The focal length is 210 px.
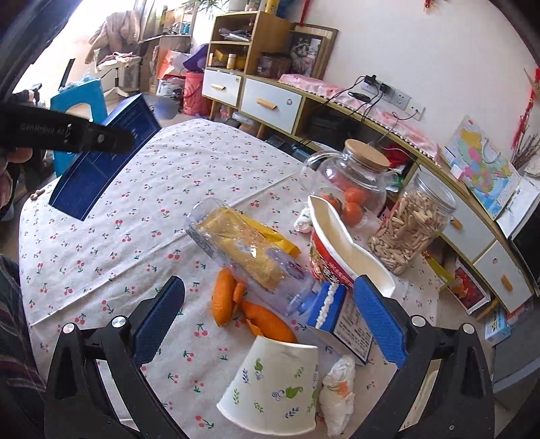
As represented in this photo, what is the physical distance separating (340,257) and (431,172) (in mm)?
705

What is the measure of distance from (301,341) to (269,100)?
40.12 inches

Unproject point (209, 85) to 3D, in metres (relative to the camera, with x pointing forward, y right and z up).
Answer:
(1.098, -0.392, 0.870)

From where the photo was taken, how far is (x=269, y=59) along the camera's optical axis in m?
0.882

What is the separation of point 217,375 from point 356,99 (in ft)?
3.160

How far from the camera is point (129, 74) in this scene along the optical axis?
1593 millimetres

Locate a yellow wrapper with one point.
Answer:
(273, 236)

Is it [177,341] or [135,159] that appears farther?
[135,159]

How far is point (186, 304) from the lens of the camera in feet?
0.670

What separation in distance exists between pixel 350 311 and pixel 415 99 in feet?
3.392

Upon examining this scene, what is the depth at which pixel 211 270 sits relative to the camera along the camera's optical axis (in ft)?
0.795

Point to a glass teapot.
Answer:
[351,179]

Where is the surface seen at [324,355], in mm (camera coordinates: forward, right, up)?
(193, 62, -152)

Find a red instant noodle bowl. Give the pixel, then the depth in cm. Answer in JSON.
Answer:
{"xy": [341, 250], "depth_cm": 20.3}

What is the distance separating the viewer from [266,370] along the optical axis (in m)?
0.124

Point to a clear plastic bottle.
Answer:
(250, 257)

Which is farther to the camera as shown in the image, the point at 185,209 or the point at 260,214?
the point at 260,214

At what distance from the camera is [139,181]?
318 millimetres

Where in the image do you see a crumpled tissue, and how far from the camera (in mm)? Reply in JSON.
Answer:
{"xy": [338, 388], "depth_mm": 145}

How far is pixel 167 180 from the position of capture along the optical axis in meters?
0.333

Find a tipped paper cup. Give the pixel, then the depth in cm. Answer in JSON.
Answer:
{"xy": [277, 385], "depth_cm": 11.7}

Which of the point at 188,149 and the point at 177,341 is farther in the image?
the point at 188,149

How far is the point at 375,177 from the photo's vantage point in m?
0.296
